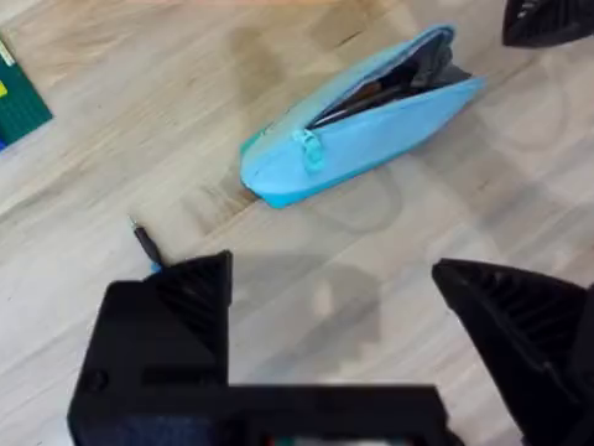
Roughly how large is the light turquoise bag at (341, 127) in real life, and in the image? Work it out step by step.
Physical size ≈ 23.4 cm
Opposite edges: (242, 177), (458, 69)
Apparent size = √((458 − 242)² + (177 − 69)²) = 241 px
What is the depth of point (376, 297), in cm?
45.2
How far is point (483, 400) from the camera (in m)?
0.44
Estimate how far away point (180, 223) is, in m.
0.46
